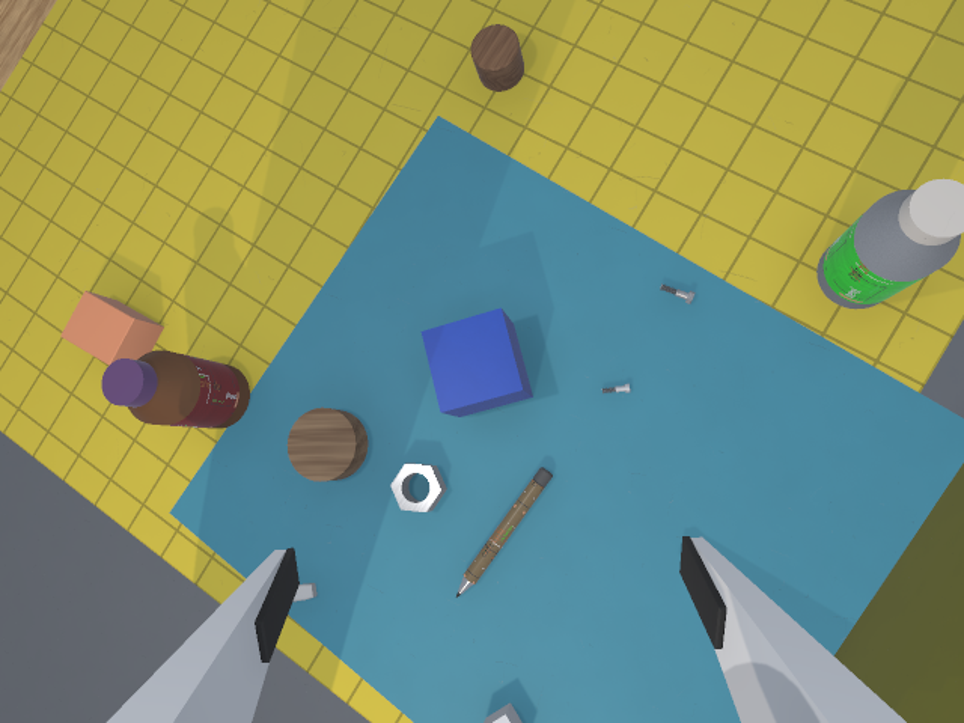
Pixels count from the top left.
For alignment with the bottle at (893, 244), how should the TCP move across and up or down in its own frame?
Answer: Right by 21.7 cm and up by 5.1 cm.
For alignment with the bolt at (678, 292), how should the TCP move across and up or down in its own frame?
Answer: Right by 13.6 cm and up by 0.1 cm.
Robot, how far forward along the approach axis is the block at (476, 363) from your fingertips?
Answer: Around 25.3 cm.
What advance is still needed to bring the fingertips level with the spot at (291, 637)?
Answer: Around 24.2 cm.
Along the line the hand is pointing, how far ahead of the fingertips does the bolt at (618, 389) lie?
Answer: Around 27.5 cm.
Along the gripper's pointing direction, how far is the fingertip plane from the nut?
Answer: Around 26.4 cm.
